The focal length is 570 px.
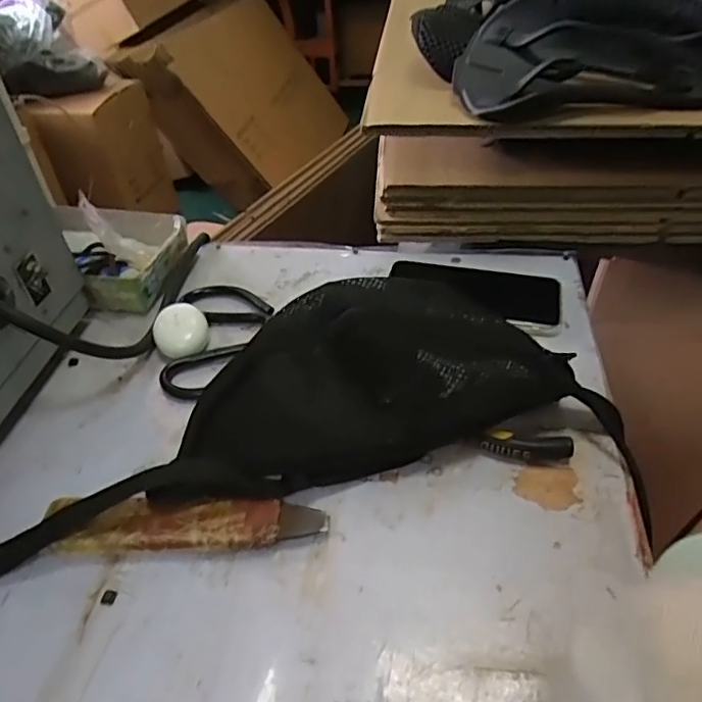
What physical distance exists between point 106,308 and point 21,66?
1.56 meters

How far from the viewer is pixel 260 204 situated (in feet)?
3.10

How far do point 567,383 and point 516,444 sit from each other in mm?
57

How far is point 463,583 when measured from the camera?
34.5 centimetres

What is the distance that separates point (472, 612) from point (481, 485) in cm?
8.8

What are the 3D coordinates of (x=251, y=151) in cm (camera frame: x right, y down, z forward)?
(-38.1, -76.4, 218.0)

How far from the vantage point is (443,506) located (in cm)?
38.4

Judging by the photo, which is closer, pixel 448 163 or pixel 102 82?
pixel 448 163

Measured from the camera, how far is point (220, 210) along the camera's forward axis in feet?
7.37

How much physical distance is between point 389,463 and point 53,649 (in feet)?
0.76

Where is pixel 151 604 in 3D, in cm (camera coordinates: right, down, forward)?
(-12.1, 15.4, 34.6)

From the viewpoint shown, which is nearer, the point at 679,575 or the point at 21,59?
the point at 679,575

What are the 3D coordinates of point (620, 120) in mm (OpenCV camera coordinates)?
(240, -205, 507)

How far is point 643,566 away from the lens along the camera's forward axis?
1.120 ft

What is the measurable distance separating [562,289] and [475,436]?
21.0cm

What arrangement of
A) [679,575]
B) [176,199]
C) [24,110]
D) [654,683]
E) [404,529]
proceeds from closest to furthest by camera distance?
[654,683] → [679,575] → [404,529] → [24,110] → [176,199]

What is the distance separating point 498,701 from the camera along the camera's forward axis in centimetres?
29.5

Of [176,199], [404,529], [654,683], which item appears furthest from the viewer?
[176,199]

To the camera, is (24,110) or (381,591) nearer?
(381,591)

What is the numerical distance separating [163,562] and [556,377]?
292mm

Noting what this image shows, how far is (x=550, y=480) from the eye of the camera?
39.1 centimetres

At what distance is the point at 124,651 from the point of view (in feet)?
1.07

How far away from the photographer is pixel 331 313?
1.300 feet
